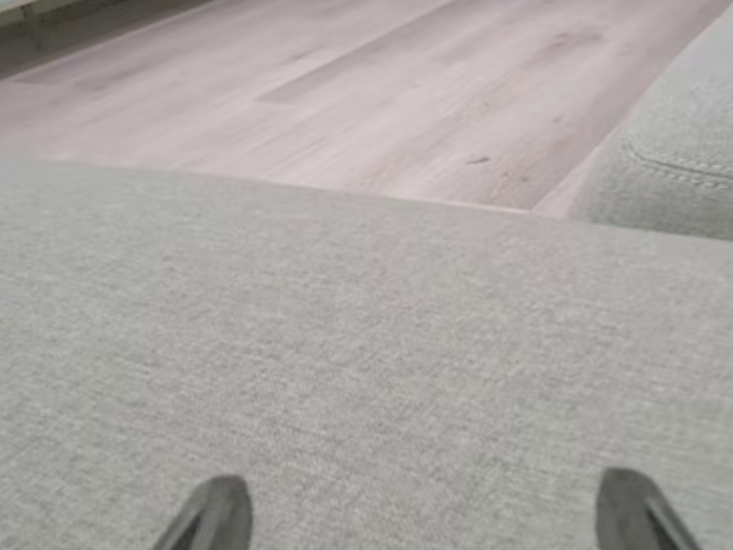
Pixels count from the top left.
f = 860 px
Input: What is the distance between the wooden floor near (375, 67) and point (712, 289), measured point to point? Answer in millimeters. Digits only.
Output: 1715
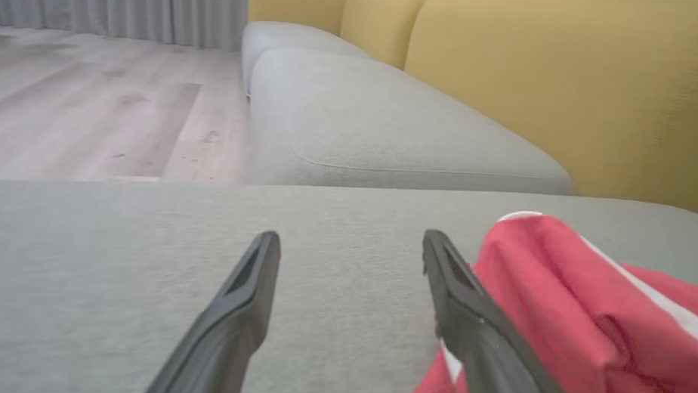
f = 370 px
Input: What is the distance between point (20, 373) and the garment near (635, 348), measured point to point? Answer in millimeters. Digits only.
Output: 245
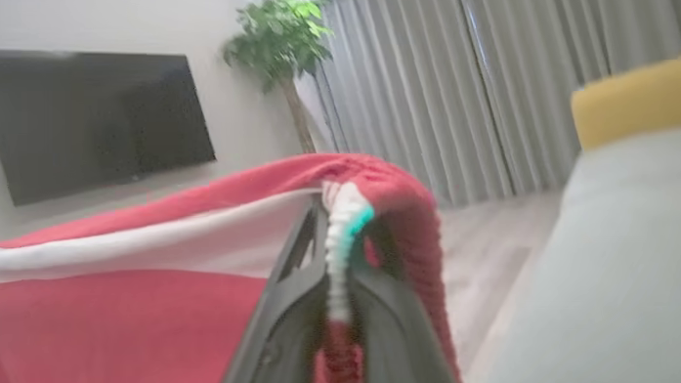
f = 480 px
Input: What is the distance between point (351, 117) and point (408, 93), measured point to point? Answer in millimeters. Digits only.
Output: 593
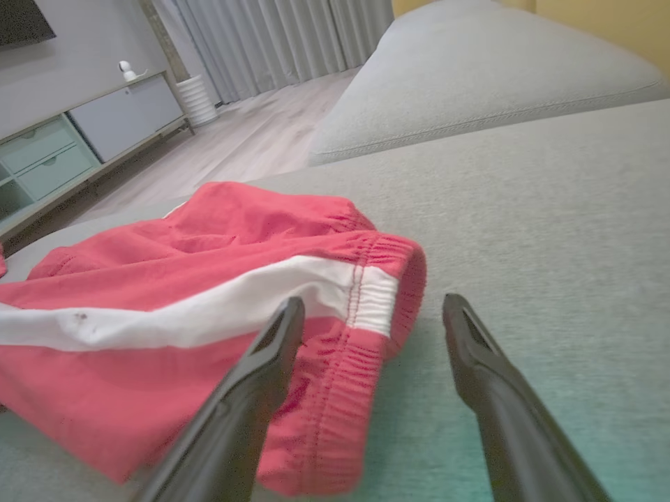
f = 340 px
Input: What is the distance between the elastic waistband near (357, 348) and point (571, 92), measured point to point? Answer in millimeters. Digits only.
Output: 510
